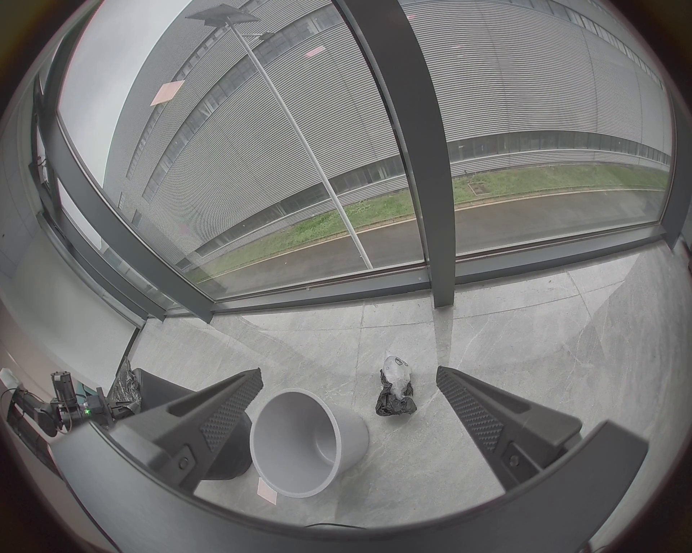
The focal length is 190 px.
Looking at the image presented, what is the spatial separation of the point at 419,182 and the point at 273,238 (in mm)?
540

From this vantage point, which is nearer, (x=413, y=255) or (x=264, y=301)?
(x=413, y=255)

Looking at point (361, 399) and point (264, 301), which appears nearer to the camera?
point (361, 399)

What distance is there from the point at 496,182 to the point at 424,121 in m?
0.350

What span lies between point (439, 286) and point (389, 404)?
32.7 centimetres

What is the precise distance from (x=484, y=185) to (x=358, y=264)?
1.593 feet

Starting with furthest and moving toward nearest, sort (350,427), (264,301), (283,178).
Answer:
(264,301) → (283,178) → (350,427)

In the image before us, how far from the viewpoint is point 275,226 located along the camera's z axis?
0.610 m

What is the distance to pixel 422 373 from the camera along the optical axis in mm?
477

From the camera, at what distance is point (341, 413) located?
1.141 feet

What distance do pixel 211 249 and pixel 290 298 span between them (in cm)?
43.6

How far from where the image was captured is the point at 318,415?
1.539 feet

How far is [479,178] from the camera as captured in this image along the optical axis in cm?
39.3

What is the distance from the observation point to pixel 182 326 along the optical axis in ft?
4.387

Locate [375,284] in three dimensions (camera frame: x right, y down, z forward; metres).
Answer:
(0.107, 0.028, 0.677)

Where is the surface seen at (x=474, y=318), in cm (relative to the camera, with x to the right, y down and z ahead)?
(38.8, 12.4, 49.3)

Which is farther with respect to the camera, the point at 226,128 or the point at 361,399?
the point at 361,399

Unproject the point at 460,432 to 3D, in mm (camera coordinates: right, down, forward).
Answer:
(285, 389, 339)

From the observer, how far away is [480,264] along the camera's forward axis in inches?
21.29

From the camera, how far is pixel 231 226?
2.049ft

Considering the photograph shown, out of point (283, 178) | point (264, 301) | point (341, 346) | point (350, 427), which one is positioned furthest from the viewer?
point (264, 301)

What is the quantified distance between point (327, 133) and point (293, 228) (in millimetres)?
321

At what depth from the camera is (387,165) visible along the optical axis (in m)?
0.410
